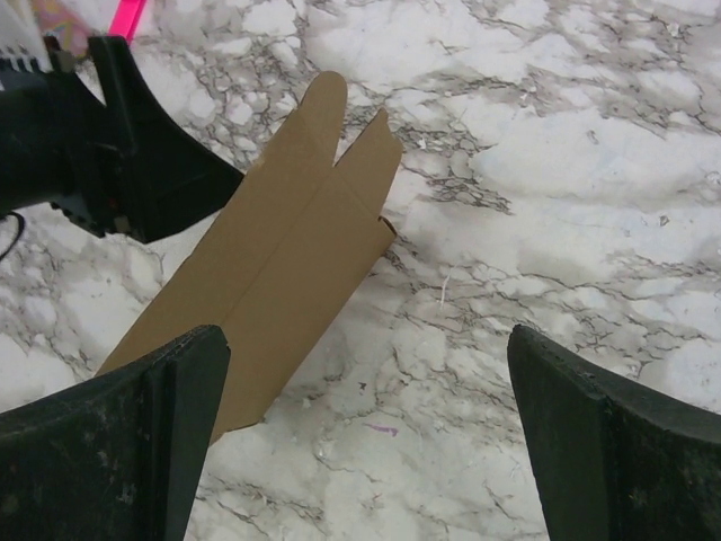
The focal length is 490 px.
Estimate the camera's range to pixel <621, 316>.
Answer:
about 32.4 centimeters
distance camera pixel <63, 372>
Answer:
about 44.2 centimeters
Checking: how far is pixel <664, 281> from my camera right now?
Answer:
about 32.1 centimeters
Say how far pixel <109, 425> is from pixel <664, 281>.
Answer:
about 34.2 centimeters
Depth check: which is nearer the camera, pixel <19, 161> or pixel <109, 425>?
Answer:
pixel <109, 425>
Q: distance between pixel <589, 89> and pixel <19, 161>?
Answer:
about 36.7 centimeters
